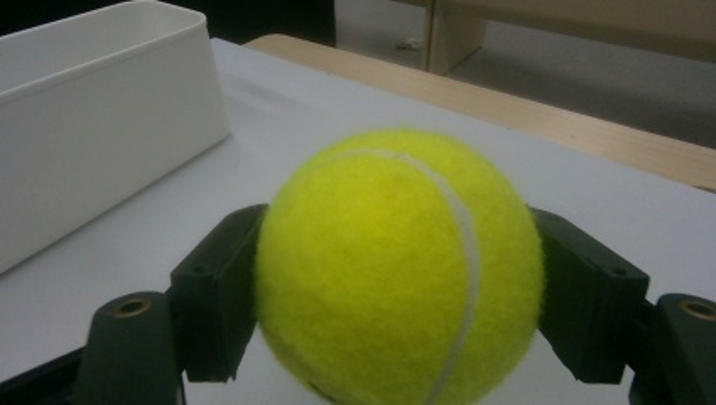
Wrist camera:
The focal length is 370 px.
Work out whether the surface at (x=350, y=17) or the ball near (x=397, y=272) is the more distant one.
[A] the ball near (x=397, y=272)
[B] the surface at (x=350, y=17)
[B] the surface at (x=350, y=17)
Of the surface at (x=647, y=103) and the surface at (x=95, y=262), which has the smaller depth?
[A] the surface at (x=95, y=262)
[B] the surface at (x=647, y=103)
[A] the surface at (x=95, y=262)
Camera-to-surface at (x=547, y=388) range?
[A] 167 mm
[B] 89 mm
[A] 167 mm
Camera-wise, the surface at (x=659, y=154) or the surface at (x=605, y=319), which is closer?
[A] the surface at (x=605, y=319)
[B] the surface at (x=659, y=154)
[A] the surface at (x=605, y=319)
